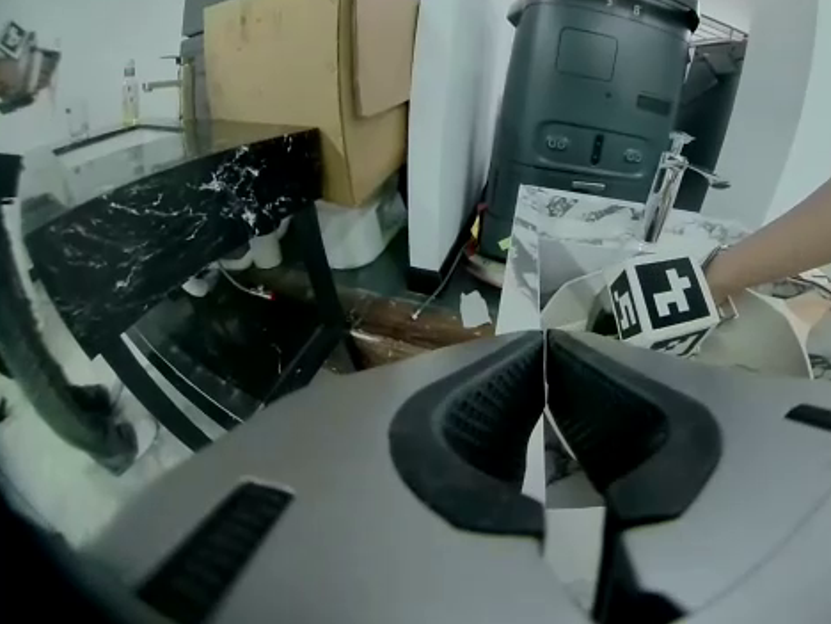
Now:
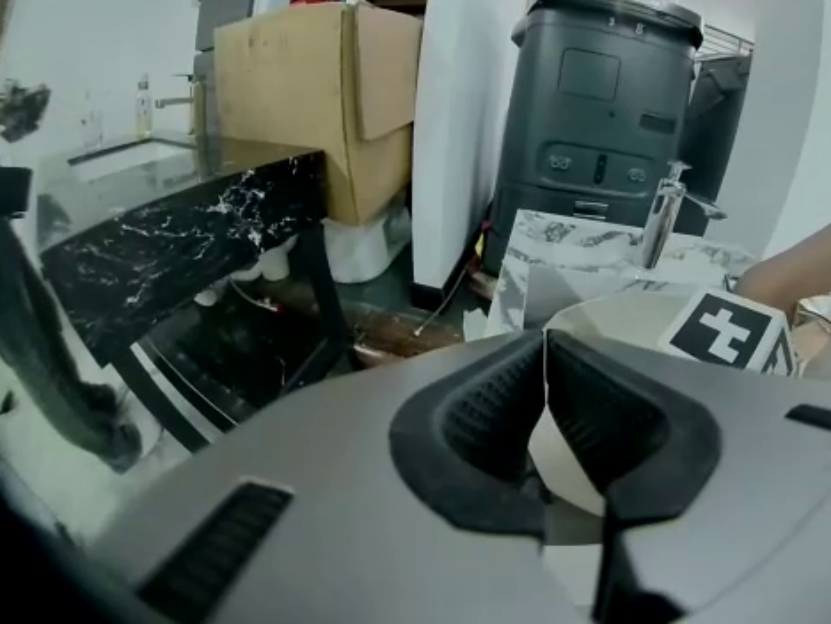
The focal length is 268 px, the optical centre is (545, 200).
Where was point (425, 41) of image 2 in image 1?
[421, 20]
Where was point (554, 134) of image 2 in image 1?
[552, 113]
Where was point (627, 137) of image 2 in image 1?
[624, 118]
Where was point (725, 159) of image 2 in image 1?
[719, 140]
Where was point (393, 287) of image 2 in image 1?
[388, 271]
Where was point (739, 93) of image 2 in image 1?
[733, 77]
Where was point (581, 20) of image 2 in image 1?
[579, 0]
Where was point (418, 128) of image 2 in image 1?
[413, 109]
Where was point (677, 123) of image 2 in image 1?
[672, 105]
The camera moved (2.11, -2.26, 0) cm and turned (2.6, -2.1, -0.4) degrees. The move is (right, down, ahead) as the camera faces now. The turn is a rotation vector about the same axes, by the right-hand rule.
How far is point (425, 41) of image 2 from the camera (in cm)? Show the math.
Same point in image 1: (421, 20)
Lens distortion: too large to triangulate
Estimated depth ≈ 59.3 cm
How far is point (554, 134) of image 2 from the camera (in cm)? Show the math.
Same point in image 1: (552, 113)
Lens distortion: small
Corrected for the turn = (552, 113) rotated by (-2.6, 2.1, 0.4) degrees = (562, 126)
Parallax in x = 562 − 554 = 8 px, too small to triangulate
Estimated depth ≈ 75.2 cm
